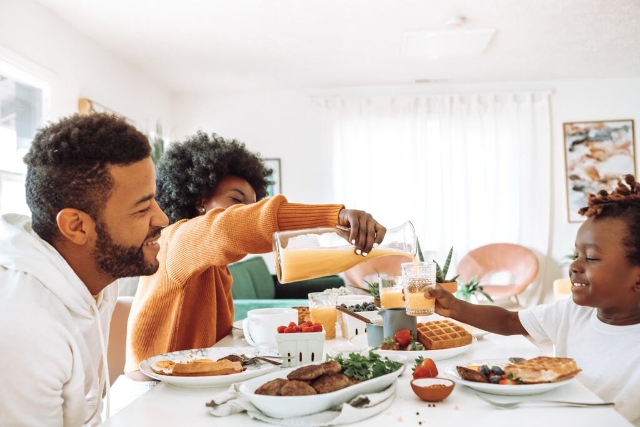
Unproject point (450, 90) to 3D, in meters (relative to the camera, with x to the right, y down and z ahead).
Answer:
(1.52, -1.43, 6.45)

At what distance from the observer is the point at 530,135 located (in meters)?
6.35

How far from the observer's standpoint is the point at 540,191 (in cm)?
636

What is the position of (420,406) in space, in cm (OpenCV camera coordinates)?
(18, 35, 101)

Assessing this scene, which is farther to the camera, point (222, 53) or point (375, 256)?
point (222, 53)

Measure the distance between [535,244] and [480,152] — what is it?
3.98ft

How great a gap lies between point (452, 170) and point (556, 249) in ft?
4.86

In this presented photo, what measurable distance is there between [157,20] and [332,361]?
12.8ft

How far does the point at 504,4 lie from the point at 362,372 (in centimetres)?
376

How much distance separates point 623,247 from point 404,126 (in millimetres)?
5090

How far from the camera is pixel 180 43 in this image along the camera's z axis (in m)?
4.83

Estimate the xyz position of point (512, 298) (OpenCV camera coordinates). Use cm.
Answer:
(219, 96, 631)

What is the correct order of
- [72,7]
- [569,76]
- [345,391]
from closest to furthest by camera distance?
[345,391], [72,7], [569,76]

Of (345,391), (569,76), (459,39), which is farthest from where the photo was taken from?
(569,76)

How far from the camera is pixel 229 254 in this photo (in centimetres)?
142

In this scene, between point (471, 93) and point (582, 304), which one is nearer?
point (582, 304)

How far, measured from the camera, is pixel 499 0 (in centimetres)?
401

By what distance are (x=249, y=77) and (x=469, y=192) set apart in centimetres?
278

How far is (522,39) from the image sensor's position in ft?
16.0

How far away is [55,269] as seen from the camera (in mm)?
1114

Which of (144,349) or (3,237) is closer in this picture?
(3,237)

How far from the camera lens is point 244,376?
1.18 metres

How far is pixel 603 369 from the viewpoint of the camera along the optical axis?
1419 millimetres
